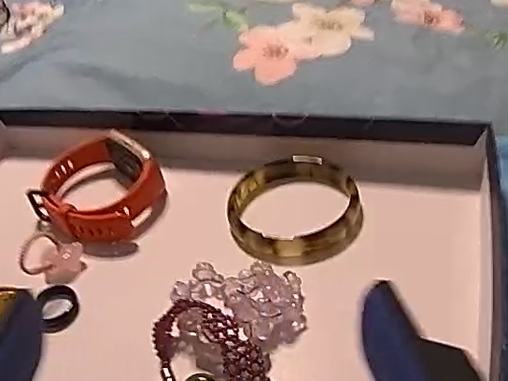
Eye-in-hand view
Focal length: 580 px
Operator: If the orange watch must end up exactly halfway across the photo, which way does it travel, right or left?
Robot: Right.
Operator: Hooking the orange watch and towing it rightward across the picture would take it which way, toward the centre or away from the centre?
Robot: Toward the centre.
